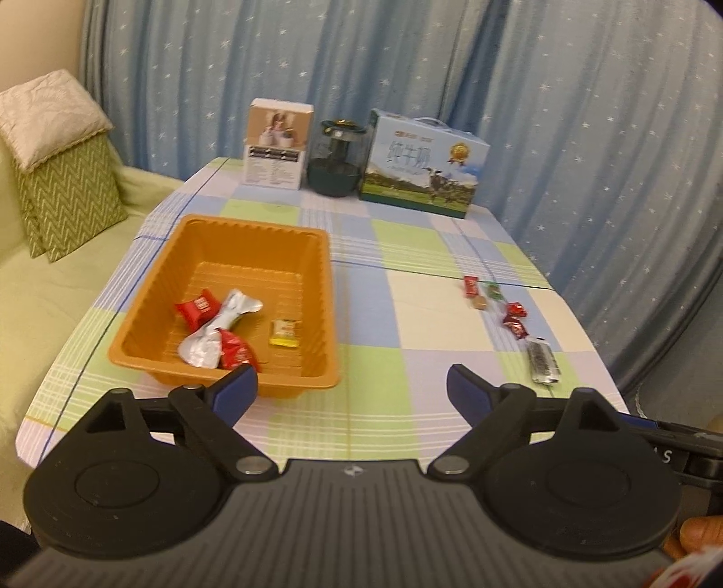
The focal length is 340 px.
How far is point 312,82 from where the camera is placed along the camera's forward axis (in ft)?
2.907

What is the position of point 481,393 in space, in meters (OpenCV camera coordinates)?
(0.043, 0.035, 0.102)

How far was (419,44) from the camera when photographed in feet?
2.316

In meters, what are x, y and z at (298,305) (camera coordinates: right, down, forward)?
(-0.072, 0.026, 0.445)

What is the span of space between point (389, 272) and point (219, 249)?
0.271m

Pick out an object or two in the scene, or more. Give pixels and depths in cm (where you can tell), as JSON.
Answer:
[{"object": "dark glass jar", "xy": [337, 165]}, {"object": "blue milk carton case", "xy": [423, 165], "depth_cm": 72.5}, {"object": "dark wrapped bar", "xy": [542, 362], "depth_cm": 41.9}, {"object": "silver packet", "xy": [222, 326], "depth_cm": 35.0}, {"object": "yellow sweet", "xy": [285, 334], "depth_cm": 38.3}, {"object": "orange tray", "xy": [316, 253], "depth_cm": 46.0}]

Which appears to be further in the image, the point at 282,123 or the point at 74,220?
the point at 74,220

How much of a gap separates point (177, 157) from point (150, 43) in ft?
1.669

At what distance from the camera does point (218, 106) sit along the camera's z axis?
0.972 meters

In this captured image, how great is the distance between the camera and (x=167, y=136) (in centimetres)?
109.7

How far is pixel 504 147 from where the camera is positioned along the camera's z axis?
0.872m

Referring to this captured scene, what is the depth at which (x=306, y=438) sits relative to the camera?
11.71 inches

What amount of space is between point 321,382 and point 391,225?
1.566ft

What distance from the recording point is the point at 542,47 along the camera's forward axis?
2.169 ft

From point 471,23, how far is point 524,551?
99.0cm

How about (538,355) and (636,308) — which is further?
(636,308)

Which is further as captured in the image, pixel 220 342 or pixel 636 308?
pixel 636 308

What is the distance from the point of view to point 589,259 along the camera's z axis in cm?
102.4
